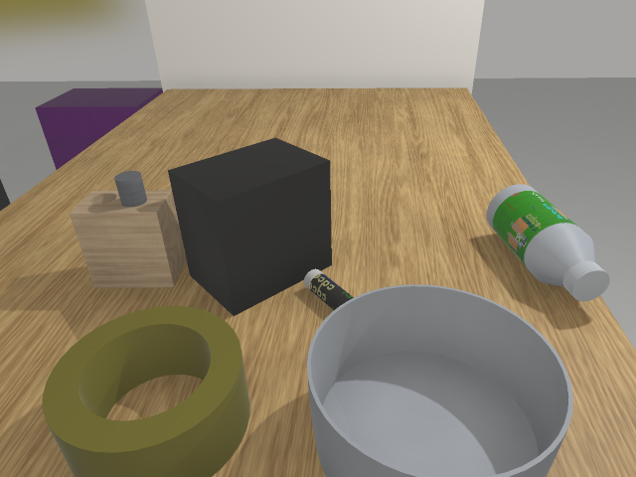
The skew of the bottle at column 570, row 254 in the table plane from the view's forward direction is 6°.
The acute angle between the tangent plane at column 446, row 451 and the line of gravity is 90°.
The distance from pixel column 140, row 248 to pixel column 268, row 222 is 4.7 inches.
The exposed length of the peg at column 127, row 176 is 0.9 inches.
